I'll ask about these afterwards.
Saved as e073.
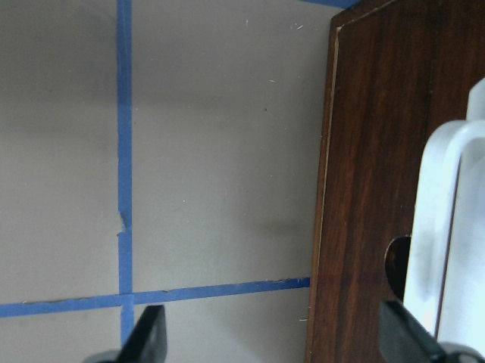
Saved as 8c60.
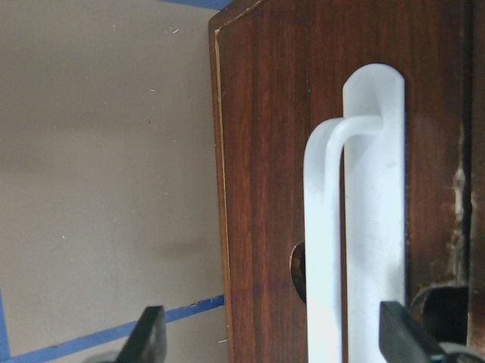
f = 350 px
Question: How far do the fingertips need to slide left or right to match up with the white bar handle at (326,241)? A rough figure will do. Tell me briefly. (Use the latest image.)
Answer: Looks like 19 mm right.

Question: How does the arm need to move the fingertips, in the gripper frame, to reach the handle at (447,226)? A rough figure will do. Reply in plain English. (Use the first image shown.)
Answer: 71 mm right, 42 mm up and 14 mm back to reach the handle at (447,226).

